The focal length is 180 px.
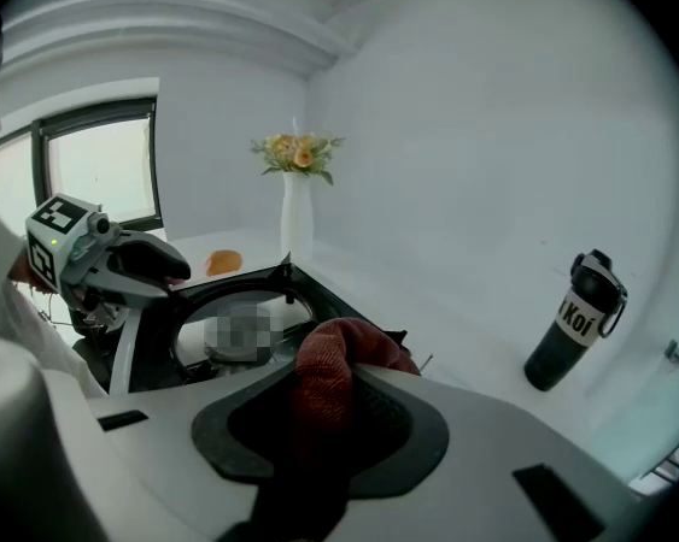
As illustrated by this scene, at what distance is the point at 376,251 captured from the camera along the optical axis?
1106mm

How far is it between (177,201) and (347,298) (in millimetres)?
1291

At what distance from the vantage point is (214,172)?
945 mm

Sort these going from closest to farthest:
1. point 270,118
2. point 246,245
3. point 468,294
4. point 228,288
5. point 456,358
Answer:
point 228,288, point 456,358, point 246,245, point 468,294, point 270,118

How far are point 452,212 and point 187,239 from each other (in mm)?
1157

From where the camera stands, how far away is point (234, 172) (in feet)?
3.41

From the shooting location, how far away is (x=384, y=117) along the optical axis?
2.705 feet

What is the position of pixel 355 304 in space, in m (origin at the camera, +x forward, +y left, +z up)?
(0.209, -0.018, -0.038)

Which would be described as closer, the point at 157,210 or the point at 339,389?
the point at 339,389

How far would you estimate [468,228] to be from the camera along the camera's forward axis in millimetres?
721

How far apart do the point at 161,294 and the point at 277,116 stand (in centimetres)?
154.3

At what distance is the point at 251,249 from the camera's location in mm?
548

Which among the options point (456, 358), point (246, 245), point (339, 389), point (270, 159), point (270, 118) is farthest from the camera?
point (270, 118)

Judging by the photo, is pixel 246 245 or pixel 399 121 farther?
pixel 399 121

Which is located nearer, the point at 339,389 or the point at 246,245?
the point at 339,389

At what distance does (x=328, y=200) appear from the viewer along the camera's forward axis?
4.231 ft

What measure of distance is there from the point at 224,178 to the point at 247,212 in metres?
0.29

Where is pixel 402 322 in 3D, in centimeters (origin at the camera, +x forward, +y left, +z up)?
(31.8, -11.4, -9.2)

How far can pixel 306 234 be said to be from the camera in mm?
493

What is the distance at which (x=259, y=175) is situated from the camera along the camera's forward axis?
1.18 m

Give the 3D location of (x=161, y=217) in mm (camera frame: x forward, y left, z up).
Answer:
(862, 1183, 371)

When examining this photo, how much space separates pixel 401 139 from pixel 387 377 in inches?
42.29

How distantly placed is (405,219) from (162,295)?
3.277 ft
